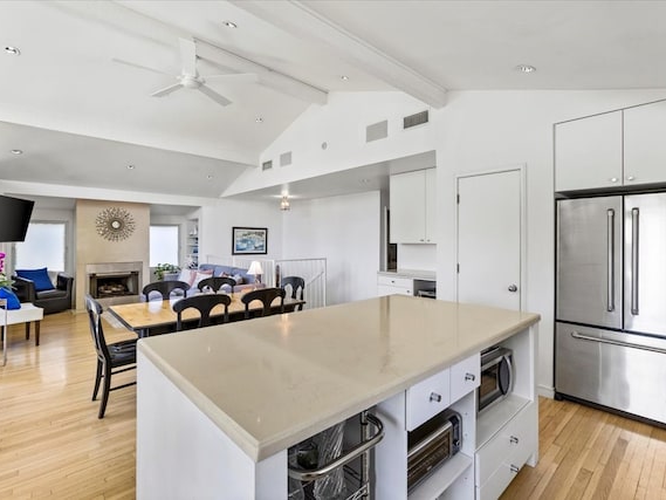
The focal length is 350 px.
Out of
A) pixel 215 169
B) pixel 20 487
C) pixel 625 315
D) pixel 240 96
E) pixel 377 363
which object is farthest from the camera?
pixel 215 169

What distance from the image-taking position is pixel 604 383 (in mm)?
2793

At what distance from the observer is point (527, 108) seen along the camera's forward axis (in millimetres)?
3166

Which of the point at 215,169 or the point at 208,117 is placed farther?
the point at 215,169

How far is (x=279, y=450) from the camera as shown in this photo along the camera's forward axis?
0.77 m

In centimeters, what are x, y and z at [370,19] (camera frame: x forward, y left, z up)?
(208, -22, 136)

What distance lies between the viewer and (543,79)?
8.95 ft

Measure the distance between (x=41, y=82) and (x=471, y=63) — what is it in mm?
4637

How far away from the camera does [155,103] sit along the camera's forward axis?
4.77 m

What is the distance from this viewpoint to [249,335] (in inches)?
62.9

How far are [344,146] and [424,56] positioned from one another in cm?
240

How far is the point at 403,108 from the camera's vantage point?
4168mm

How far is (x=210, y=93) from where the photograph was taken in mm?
3553

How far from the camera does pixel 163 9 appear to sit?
3.12 meters

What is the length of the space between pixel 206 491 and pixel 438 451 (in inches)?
36.8

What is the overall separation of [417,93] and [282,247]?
6374 mm

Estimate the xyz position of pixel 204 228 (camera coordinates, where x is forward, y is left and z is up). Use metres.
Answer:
(8.32, 3.06, 0.50)

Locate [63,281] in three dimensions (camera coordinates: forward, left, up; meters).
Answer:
(7.17, 5.53, -0.65)

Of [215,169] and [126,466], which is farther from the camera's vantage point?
[215,169]

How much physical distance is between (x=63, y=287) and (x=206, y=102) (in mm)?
5231

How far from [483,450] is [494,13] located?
2105mm

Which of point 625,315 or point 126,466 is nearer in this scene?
point 126,466

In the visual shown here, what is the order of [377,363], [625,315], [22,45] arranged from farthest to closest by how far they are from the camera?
1. [22,45]
2. [625,315]
3. [377,363]
